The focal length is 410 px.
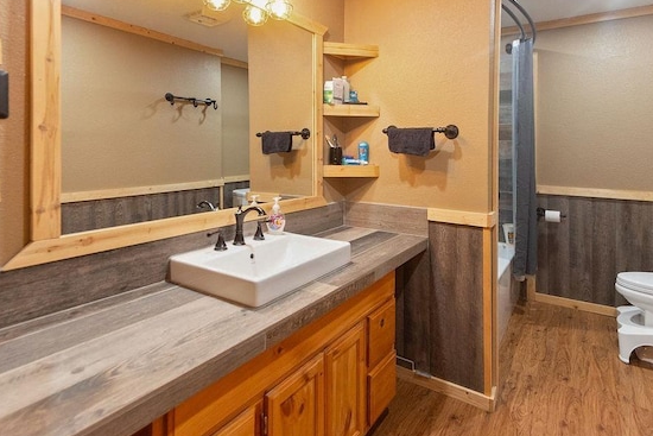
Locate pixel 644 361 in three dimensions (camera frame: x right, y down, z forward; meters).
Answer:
(1.96, 0.89, 2.50)

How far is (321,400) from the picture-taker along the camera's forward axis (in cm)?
140

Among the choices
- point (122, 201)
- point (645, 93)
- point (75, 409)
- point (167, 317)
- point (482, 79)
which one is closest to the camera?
point (75, 409)

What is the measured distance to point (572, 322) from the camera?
10.2ft

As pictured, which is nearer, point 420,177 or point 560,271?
point 420,177

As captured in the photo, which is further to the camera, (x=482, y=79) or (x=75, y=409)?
(x=482, y=79)

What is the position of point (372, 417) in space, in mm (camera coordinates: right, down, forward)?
(199, 866, 1768)

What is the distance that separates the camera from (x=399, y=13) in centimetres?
222

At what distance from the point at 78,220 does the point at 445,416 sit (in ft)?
6.03

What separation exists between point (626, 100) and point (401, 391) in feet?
8.69

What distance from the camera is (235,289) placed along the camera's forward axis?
3.97 ft

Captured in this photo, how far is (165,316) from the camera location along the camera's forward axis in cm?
113

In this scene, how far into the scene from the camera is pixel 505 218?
319 centimetres

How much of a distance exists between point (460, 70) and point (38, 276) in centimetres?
191

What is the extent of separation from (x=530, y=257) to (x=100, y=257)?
9.52ft

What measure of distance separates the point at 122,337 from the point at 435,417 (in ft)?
5.31

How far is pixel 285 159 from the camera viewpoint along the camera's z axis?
215 cm

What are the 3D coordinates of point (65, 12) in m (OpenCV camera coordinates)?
(-0.74, -0.58, 1.21)

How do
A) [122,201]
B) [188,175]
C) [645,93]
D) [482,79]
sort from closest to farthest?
[122,201] → [188,175] → [482,79] → [645,93]

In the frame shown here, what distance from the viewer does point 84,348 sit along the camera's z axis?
3.09ft

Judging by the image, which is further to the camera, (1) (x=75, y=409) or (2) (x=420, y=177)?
(2) (x=420, y=177)

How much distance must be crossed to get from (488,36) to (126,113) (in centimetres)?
161

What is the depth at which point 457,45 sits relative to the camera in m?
2.05
